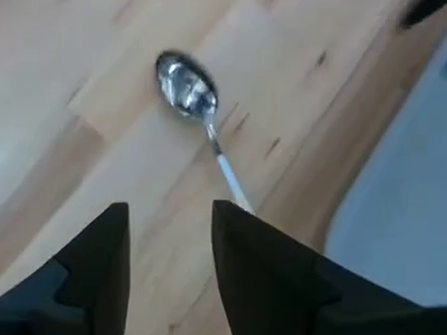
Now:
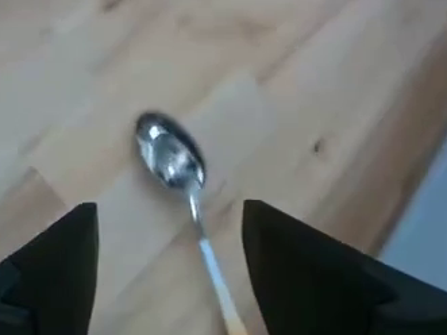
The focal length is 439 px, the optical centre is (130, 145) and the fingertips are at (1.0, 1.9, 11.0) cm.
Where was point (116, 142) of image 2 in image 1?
[141, 80]
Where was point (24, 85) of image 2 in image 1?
[58, 45]
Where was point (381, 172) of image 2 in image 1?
[383, 74]
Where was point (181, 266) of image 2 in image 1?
[201, 178]
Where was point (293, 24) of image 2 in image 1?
out of view
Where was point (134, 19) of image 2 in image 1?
out of view
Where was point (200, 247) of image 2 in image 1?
[217, 160]
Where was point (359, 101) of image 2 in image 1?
[363, 9]
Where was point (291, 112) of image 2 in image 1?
[295, 30]
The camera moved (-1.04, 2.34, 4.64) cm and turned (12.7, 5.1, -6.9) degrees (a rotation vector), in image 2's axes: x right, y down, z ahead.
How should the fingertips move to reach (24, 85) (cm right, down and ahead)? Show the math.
In image 1: (58, 45)
Lens distortion: small
Corrected for the turn = (58, 45) rotated by (-12.7, -5.1, 6.9) degrees = (26, 133)
Shift in y = 133 - 85 = 48 px
Pixels from centre = 133 - 145 = -12 px
Depth = (focal length * move down - pixels from centre * move ahead) / shift = (439 * 2.34 - (-12) * 4.64) / 48 = (1027.26 - (-55.68)) / 48 = 1082.94 / 48 = 22.6 cm
Right of the camera = (x - centre x) * depth / focal length = (24 - 130) * 22.6 / 439 = -5.5 cm
Down from the camera = (y - centre y) * depth / focal length = (85 - 145) * 22.6 / 439 = -3.1 cm
Offset = (right, down, depth) - fingertips = (-5.5, -3.1, 22.6) - (1.0, 1.9, 11.0) = (-6.5, -5.0, 11.6) cm
Between the fingers? no
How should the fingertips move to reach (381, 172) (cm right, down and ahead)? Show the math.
In image 1: (383, 74)
Lens distortion: small
Corrected for the turn = (383, 74) rotated by (-12.7, -5.1, 6.9) degrees = (333, 200)
Shift in x = 333 - 381 = -48 px
Pixels from centre = 333 - 130 = 203 px
Depth = (focal length * move right - pixels from centre * move ahead) / shift = (439 * (-1.04) - 203 * 4.64) / (-48) = (-456.56 - 941.92) / (-48) = -1398.48 / (-48) = 29.1 cm
Right of the camera ≈ 16.8 cm
Down from the camera ≈ 1.8 cm
Offset = (right, down, depth) - fingertips = (16.8, 1.8, 29.1) - (1.0, 1.9, 11.0) = (15.8, -0.1, 18.1) cm
Between the fingers? no
